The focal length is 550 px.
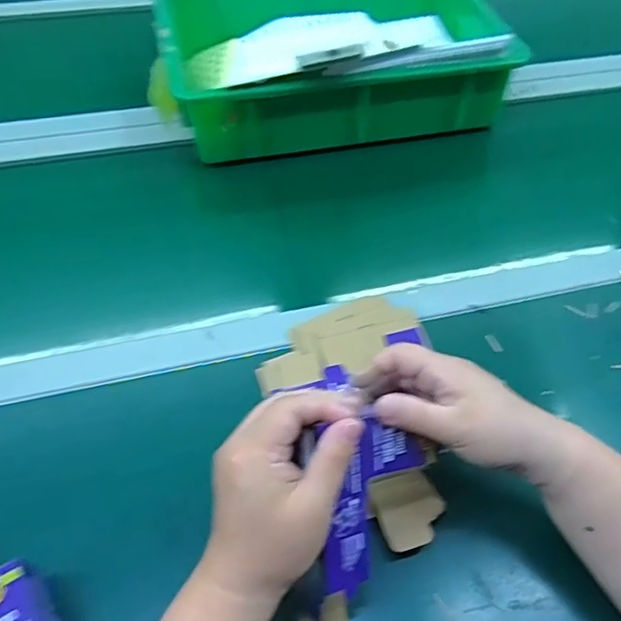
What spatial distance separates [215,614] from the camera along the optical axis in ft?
0.92

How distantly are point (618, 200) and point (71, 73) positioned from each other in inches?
54.25

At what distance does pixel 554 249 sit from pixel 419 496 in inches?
53.96

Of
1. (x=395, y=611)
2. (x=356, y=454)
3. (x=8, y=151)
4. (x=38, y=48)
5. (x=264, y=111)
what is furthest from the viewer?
(x=38, y=48)

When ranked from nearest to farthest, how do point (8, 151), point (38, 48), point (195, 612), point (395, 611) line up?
point (195, 612) → point (395, 611) → point (8, 151) → point (38, 48)

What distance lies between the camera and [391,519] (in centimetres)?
37.9

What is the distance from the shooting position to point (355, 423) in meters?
0.30

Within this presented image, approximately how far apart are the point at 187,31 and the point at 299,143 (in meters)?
0.24

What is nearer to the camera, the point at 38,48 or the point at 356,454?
the point at 356,454

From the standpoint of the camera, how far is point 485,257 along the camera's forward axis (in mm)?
920

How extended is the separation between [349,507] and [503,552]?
13.8 cm

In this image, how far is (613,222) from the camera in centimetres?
140.9

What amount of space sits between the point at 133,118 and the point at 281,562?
620 mm

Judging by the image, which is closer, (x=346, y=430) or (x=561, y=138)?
(x=346, y=430)

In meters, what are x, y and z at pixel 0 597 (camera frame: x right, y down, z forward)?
(-0.186, 0.173, 0.331)

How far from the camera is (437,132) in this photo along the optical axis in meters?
0.73

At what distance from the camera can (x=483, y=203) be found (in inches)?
33.04

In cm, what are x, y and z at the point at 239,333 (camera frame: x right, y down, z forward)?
(-6.4, 2.2, 50.6)

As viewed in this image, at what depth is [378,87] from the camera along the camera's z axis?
0.64 meters

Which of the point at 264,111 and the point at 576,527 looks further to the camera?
the point at 264,111

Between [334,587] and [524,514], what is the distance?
160mm

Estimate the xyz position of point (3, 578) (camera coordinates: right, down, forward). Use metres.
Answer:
(-0.187, 0.165, 0.337)

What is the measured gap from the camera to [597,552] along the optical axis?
0.32 m
